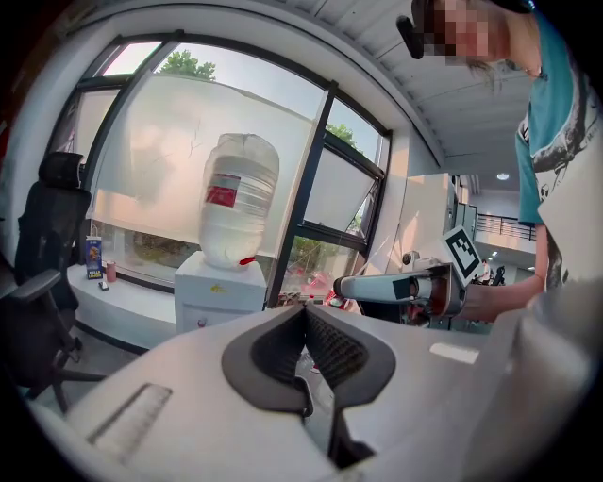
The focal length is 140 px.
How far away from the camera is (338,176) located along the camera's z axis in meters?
1.21

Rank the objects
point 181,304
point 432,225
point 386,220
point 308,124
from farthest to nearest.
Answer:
point 386,220 > point 308,124 > point 432,225 > point 181,304

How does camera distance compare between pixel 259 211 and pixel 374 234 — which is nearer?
pixel 259 211

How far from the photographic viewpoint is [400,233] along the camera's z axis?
3.803 feet

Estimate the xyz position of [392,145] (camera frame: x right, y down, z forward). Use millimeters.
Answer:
(1066, -1121, 1316)

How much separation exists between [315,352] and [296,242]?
3.807 feet

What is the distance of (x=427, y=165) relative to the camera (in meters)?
1.38

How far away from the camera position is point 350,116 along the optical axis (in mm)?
1185

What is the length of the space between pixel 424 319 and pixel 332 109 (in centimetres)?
169.5

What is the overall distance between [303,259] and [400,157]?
5.003ft

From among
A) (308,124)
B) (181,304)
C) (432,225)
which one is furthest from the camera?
(308,124)

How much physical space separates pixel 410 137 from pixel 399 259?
1.35 meters

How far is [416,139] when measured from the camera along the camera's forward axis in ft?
3.93

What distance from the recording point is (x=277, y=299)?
3.481ft

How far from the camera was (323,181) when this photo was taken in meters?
1.15

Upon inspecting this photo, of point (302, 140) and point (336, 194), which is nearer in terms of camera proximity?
point (302, 140)

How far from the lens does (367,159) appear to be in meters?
1.23

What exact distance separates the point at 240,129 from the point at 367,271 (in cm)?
169.6

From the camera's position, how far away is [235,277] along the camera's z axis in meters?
0.43

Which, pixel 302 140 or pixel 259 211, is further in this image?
pixel 302 140

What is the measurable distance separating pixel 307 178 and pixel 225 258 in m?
0.83

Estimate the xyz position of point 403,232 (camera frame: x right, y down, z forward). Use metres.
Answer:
(0.928, -0.074, 1.135)

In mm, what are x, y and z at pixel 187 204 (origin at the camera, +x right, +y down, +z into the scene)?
(-761, -242, 785)
